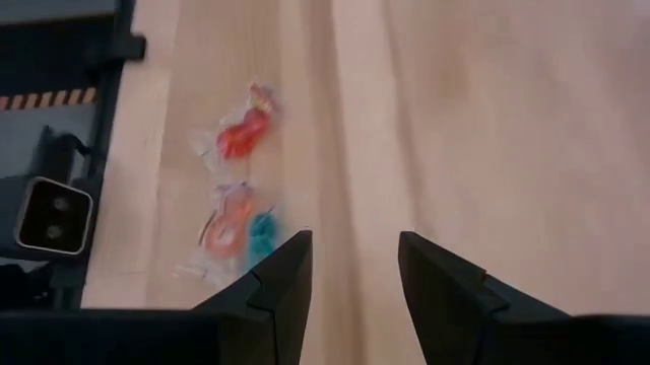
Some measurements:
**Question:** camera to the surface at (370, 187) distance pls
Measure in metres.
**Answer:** Roughly 0.224 metres

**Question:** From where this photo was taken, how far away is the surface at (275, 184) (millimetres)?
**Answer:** Roughly 231 millimetres

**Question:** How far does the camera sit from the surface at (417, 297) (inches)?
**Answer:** Roughly 3.5 inches

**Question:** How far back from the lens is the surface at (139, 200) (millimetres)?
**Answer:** Roughly 237 millimetres

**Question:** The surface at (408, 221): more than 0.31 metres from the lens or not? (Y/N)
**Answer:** N

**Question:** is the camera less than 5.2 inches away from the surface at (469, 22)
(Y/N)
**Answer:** N

